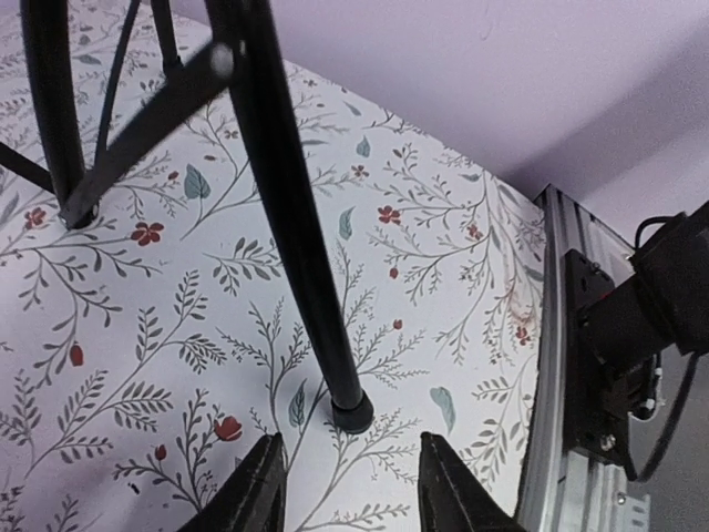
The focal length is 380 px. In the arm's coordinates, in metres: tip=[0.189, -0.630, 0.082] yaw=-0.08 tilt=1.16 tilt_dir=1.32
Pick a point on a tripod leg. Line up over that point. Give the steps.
Tripod leg: pixel (50, 69)
Where the gripper would land: (293, 476)
Gap right in the picture ≈ -0.138 m
Gap up in the picture ≈ 0.104 m
Picture right, in the arm's axes = (cos(yaw), sin(yaw)) = (cos(-0.08), sin(-0.08)) = (0.997, -0.080)
Picture up, in the arm's axes = (-sin(yaw), cos(yaw)) = (0.080, 0.997)
Move = gap right × picture right + gap up × picture up = -0.138 × (0.997, -0.080) + 0.104 × (0.080, 0.997) = (-0.129, 0.115) m
Target = tip + move = (0.189, -0.630) + (-0.129, 0.115) = (0.060, -0.515) m
Distance to move = √((-0.129)² + 0.115²) = 0.173 m
Lined up already (within 0.02 m)? 0.173 ≥ 0.02, so no
